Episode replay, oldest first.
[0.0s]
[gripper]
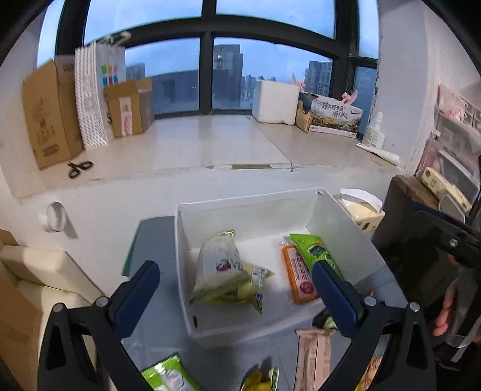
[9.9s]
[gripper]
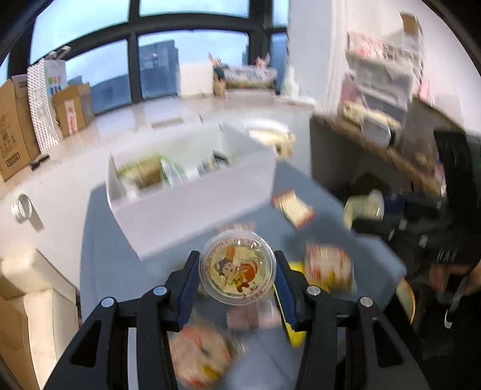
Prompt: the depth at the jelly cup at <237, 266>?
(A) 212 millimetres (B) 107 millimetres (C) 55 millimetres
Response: (B) 107 millimetres

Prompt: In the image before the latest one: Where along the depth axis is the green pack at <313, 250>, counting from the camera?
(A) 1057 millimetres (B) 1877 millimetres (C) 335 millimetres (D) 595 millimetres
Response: (C) 335 millimetres

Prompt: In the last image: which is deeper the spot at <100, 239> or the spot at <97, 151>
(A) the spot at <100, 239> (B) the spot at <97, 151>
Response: (B) the spot at <97, 151>

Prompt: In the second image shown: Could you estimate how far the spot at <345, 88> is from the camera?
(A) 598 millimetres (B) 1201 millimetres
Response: (A) 598 millimetres

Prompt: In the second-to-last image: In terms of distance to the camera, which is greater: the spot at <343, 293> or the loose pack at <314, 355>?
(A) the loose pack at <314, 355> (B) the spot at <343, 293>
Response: (A) the loose pack at <314, 355>

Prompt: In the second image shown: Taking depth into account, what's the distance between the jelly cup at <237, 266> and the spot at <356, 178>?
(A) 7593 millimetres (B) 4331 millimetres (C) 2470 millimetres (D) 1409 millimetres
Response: (D) 1409 millimetres

